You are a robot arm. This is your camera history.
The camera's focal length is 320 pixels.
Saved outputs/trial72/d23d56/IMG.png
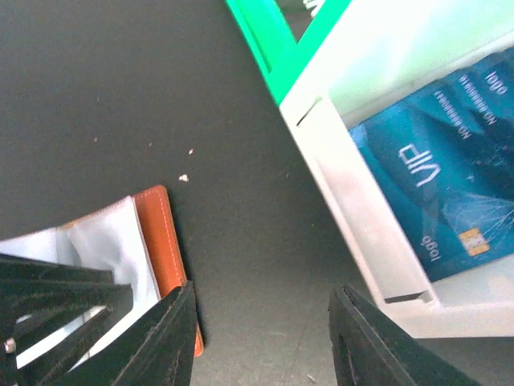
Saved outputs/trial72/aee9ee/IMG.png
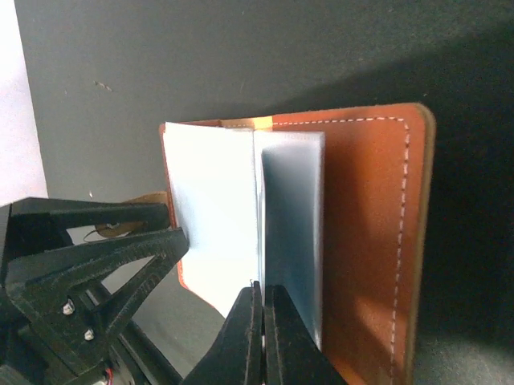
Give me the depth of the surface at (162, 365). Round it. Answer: ~0.28 metres
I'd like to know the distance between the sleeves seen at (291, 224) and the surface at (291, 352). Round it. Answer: ~0.04 metres
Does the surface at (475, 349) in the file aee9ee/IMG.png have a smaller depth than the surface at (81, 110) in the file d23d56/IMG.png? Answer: Yes
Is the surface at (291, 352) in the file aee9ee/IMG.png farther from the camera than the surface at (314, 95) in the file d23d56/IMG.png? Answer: No
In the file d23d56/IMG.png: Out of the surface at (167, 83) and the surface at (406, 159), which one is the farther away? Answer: The surface at (167, 83)
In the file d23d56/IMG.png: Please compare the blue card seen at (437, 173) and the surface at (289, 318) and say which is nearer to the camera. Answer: The blue card seen at (437, 173)
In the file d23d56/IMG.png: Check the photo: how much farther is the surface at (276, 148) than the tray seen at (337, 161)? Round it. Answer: ~0.05 metres
